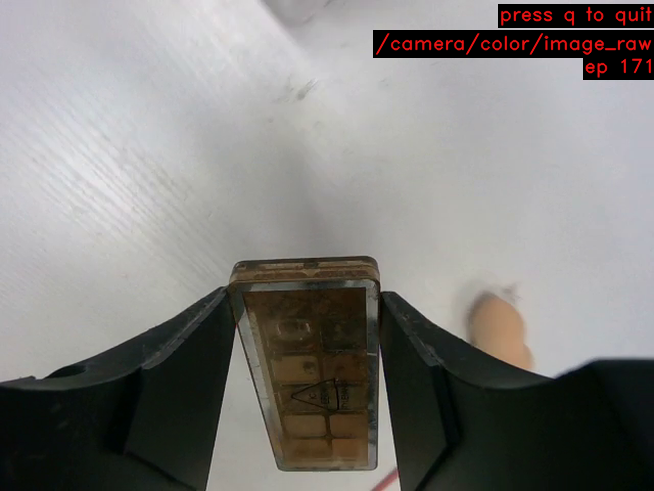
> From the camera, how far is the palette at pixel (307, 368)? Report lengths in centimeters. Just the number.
15.6
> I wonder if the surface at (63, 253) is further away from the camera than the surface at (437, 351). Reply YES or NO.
YES
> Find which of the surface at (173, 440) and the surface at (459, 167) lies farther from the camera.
surface at (459, 167)
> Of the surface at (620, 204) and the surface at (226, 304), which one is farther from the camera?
surface at (620, 204)
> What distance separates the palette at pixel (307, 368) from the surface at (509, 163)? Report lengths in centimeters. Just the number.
18.2
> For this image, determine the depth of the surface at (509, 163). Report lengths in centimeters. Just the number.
24.7
